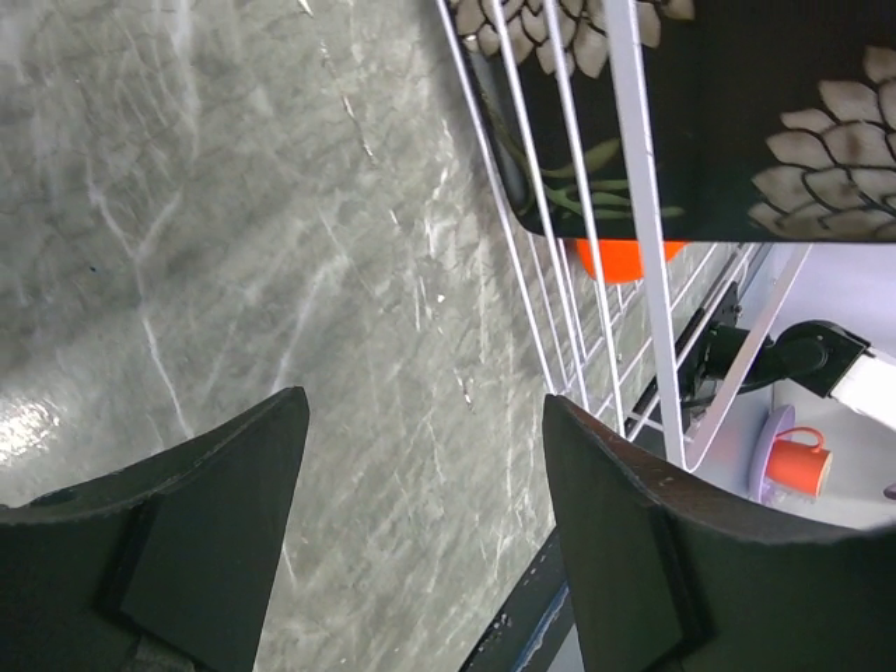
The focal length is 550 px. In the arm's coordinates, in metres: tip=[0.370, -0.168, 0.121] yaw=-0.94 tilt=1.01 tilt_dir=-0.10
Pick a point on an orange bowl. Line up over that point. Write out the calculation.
Orange bowl: at (620, 255)
Spot straight below the gripper: (238, 345)
Gap right in the picture ≈ 0.226 m
Gap up in the picture ≈ 0.033 m
Picture right, in the arm's axes = (cos(yaw), sin(yaw)) = (cos(-0.94), sin(-0.94)) = (0.590, -0.808)
Picture up, in the arm's axes = (-sin(yaw), cos(yaw)) = (0.808, 0.590)
Move = gap right * picture right + gap up * picture up = 0.226 * (0.590, -0.808) + 0.033 * (0.808, 0.590) = (0.160, -0.163) m
Goal = tip + move = (0.370, -0.168) + (0.160, -0.163) = (0.530, -0.331) m
Distance to move = sqrt(0.160^2 + (-0.163)^2) = 0.228 m
Lined up before moving (within 0.02 m)? 0.228 >= 0.02, so no
